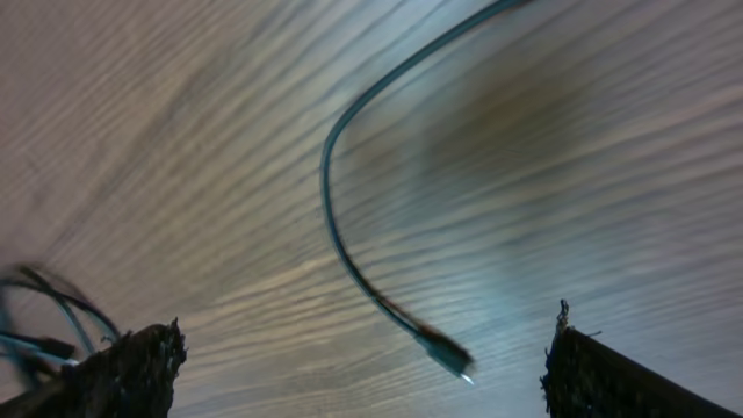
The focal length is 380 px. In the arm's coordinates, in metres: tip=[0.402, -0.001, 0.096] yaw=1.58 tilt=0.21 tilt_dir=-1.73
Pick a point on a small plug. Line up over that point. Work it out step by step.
Small plug: at (445, 350)
Going straight down, the gripper lands at: (413, 198)
Gap right in the picture ≈ 0.023 m
Gap up in the picture ≈ -0.093 m
Picture right, in the arm's axes = (cos(yaw), sin(yaw)) = (cos(1.58), sin(1.58)) = (-0.009, 1.000)
Picture up, in the arm's axes = (-sin(yaw), cos(yaw)) = (-1.000, -0.009)
Move = gap right × picture right + gap up × picture up = 0.023 × (-0.009, 1.000) + (-0.093) × (-1.000, -0.009) = (0.093, 0.024) m
Goal = tip + move = (0.402, -0.001) + (0.093, 0.024) = (0.495, 0.023) m
Distance to move = √(0.093² + 0.024²) = 0.096 m
Lined up before the move (within 0.02 m)? 0.096 ≥ 0.02, so no
